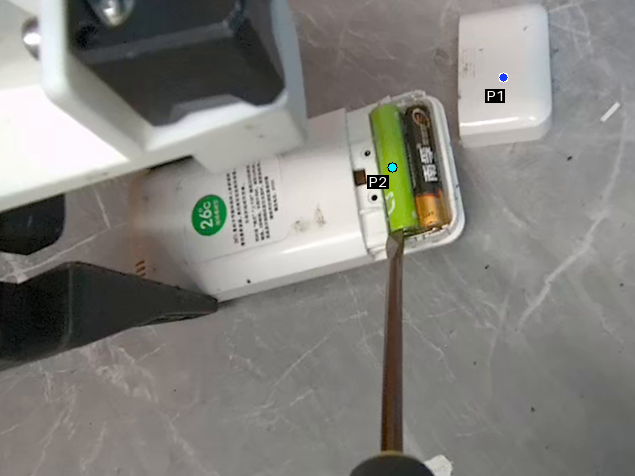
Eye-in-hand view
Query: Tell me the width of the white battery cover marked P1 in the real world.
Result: approx. 3.4 centimeters
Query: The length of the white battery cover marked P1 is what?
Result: approx. 5.2 centimeters
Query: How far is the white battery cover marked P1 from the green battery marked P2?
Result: approx. 5.7 centimeters
